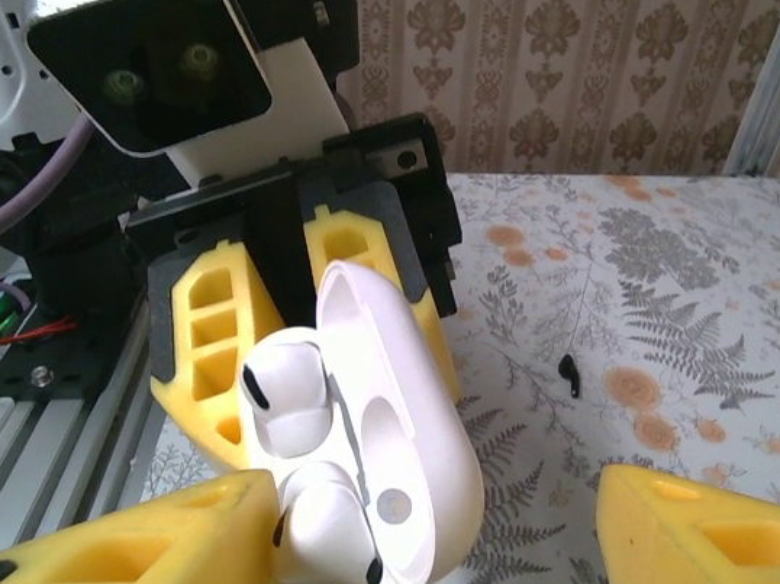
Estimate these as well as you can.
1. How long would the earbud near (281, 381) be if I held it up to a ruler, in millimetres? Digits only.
21
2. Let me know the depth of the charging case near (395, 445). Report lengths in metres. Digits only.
0.094
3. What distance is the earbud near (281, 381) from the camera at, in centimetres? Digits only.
10.4
